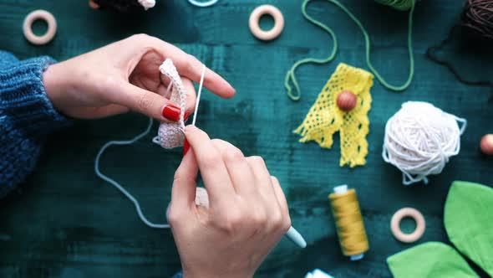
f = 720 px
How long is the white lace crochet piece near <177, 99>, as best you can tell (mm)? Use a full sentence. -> A ruler laid along the white lace crochet piece near <177, 99> would read about 59 mm.
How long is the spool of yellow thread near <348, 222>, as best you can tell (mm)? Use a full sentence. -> A ruler laid along the spool of yellow thread near <348, 222> would read about 58 mm.
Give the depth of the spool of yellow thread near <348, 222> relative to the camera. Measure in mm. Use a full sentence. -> The range from the camera to the spool of yellow thread near <348, 222> is 561 mm.
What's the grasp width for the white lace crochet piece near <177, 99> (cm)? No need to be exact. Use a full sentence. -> To fit around the white lace crochet piece near <177, 99>, the fingers should spread 2 cm.
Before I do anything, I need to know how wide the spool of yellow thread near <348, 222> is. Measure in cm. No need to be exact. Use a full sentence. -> To fit around the spool of yellow thread near <348, 222>, the fingers should spread 2 cm.
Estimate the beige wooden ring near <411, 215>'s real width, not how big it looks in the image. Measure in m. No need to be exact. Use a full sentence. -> The true width of the beige wooden ring near <411, 215> is 0.03 m.
